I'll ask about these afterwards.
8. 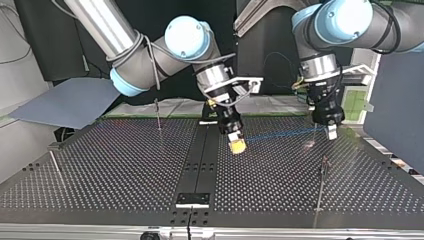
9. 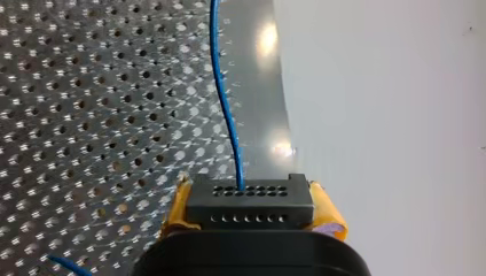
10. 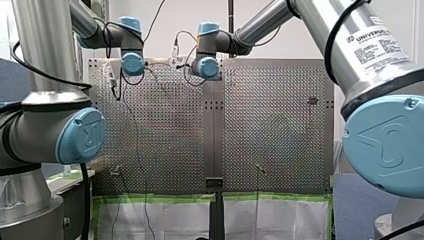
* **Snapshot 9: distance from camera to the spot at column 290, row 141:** 35.1 cm
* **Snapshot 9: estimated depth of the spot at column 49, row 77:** 30.7 cm
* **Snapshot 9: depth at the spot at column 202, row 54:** 33.1 cm
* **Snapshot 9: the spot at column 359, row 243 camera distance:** 38.3 cm
